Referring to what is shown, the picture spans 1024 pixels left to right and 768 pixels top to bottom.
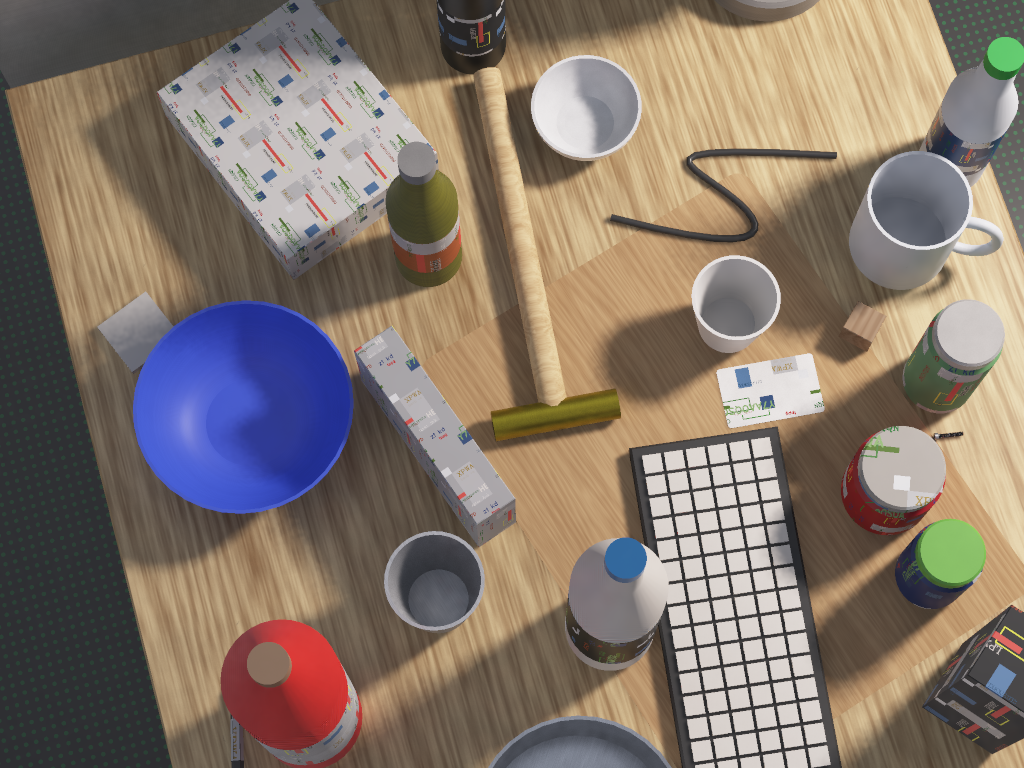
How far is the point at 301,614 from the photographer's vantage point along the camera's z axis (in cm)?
184.2

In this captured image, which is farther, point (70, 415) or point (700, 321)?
point (70, 415)

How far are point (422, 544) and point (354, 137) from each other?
37.2cm

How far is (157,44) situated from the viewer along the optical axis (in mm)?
2115

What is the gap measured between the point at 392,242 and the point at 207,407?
21.7 cm

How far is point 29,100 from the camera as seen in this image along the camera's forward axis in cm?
197.0

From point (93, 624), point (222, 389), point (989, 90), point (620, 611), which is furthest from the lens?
point (93, 624)

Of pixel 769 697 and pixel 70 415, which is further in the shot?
pixel 70 415

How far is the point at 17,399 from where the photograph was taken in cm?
264.3

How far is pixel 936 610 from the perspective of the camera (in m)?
1.840

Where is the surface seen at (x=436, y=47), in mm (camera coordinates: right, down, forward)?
(-69, -308, 1982)

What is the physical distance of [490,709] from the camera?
182.0 cm

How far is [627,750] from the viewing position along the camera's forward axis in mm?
1806

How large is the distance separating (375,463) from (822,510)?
38.8cm

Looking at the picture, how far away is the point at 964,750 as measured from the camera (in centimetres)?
180.9

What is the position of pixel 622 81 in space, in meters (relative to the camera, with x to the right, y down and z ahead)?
(0.099, -0.271, 1.940)

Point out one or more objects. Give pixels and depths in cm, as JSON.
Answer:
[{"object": "bowl", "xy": [586, 107], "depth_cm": 196.1}, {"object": "keyboard", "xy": [734, 604], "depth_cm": 182.8}]

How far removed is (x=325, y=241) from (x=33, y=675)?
90.2 centimetres
